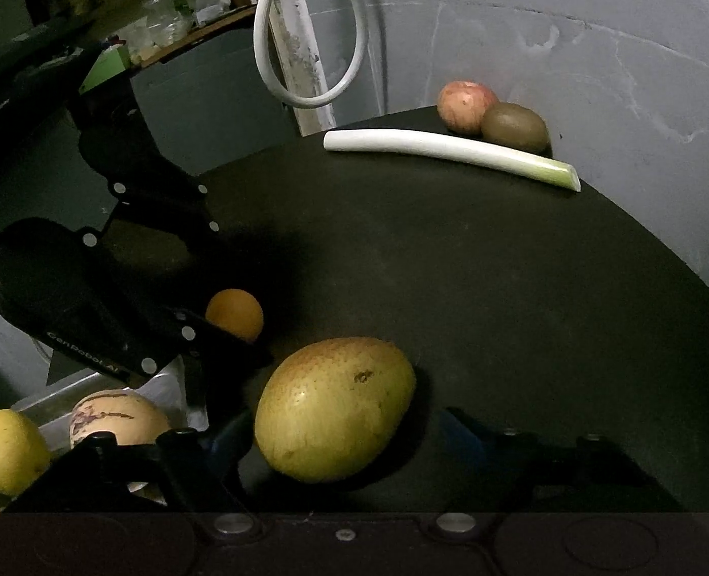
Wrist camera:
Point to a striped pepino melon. [123, 417]
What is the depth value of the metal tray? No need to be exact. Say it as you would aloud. Twenty centimetres
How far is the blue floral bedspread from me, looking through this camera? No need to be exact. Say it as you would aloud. Blue floral bedspread not visible
